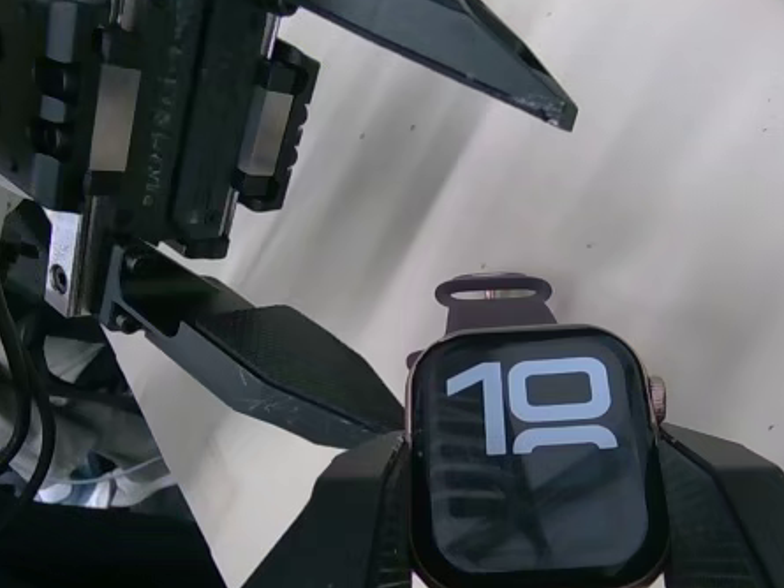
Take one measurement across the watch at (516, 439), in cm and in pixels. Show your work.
Real span ≈ 3.3 cm
Opposite edges: (409, 442), (658, 436)
Span in pixels = √((658 - 409)² + (442 - 436)²) = 249 px
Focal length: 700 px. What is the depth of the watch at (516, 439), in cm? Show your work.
Depth = focal length · real span / span in pixels = 700 · 3.3 / 249 = 9.3 cm
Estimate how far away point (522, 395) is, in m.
0.097
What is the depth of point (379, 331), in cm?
22.8
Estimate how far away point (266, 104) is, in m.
0.137
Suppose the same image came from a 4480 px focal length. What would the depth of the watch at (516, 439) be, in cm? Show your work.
Depth = focal length · real span / span in pixels = 4480 · 3.3 / 249 = 59.4 cm
